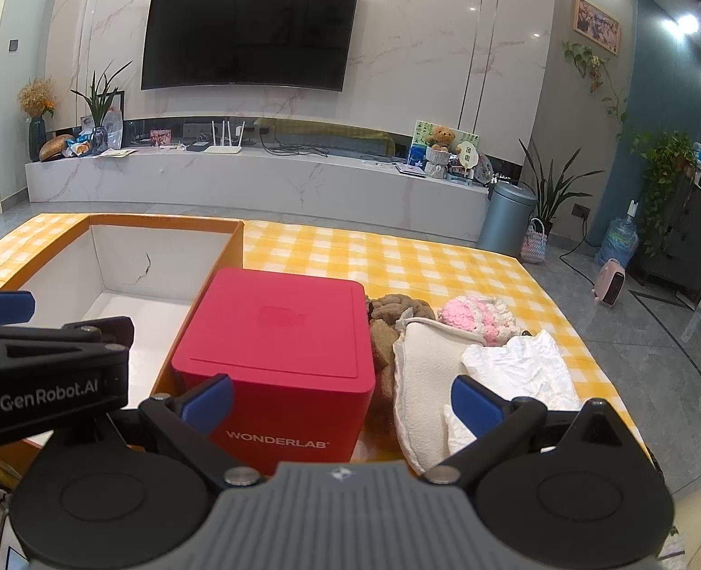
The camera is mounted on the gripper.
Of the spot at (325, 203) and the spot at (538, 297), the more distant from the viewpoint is the spot at (325, 203).
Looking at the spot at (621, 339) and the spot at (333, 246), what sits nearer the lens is the spot at (333, 246).
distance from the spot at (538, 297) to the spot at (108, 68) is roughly 2.44m
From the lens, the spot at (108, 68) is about 1.39m away.
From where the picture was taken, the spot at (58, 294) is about 0.27m away.
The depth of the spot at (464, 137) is 1.72m.
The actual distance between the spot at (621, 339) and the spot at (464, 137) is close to 1.35m.
